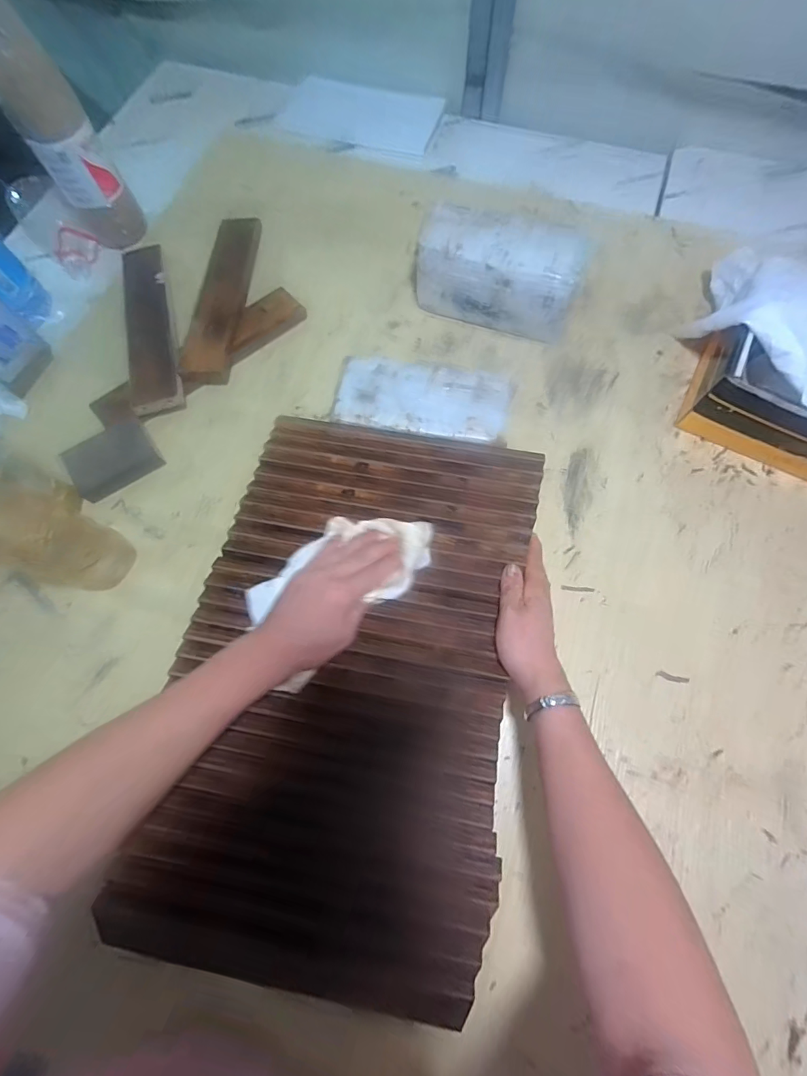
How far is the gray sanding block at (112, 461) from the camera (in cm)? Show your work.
Opposite edges: (71, 482), (151, 438)
True span ≈ 11.3 cm
Apparent span = sqrt((151 - 71)^2 + (482 - 438)^2) = 91 px
Focal length ≈ 430 px
Depth = focal length * true span / apparent span = 430 * 11.3 / 91 = 53.4 cm
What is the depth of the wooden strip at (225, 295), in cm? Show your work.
Opposite edges: (235, 218), (194, 389)
True span ≈ 24.7 cm
Apparent span = sqrt((235 - 194)^2 + (389 - 218)^2) = 176 px
Depth = focal length * true span / apparent span = 430 * 24.7 / 176 = 60.3 cm
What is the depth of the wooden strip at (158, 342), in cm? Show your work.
Opposite edges: (134, 249), (160, 415)
True span ≈ 23.1 cm
Apparent span = sqrt((160 - 134)^2 + (415 - 249)^2) = 168 px
Depth = focal length * true span / apparent span = 430 * 23.1 / 168 = 59.1 cm
